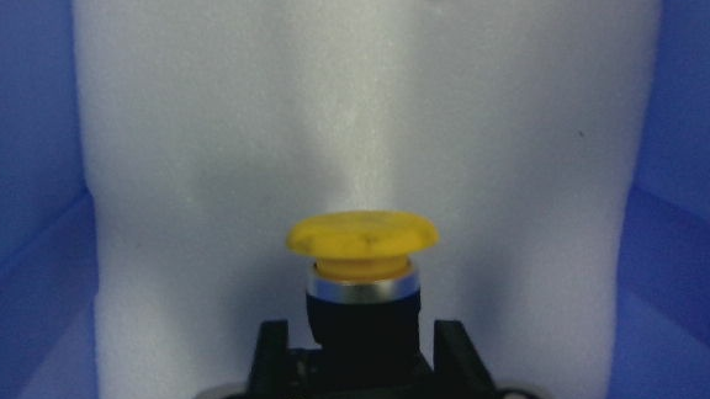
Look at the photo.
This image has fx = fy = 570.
gap between jaw tips and the yellow button?
0.033 m
